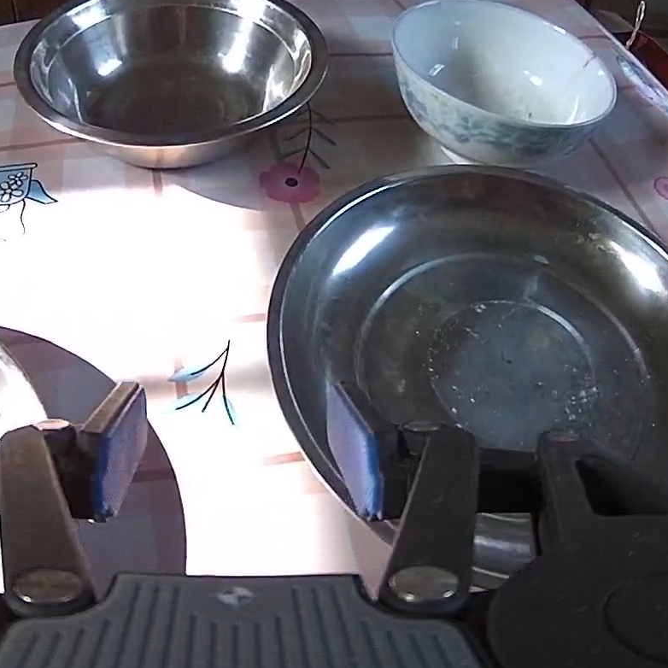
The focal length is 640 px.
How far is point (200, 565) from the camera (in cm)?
20.2
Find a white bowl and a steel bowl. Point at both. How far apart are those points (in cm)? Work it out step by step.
White bowl: at (496, 82), depth ≈ 36.7 cm
Steel bowl: at (164, 74), depth ≈ 37.7 cm
Difference across the image ≈ 20.7 cm
Depth difference = 37.7 − 36.7 = 1.0 cm
Total distance = √(difference across the image² + depth difference²) = √(20.7² + 1.0²) = 20.7 cm
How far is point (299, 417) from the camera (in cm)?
21.4
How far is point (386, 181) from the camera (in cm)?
29.9
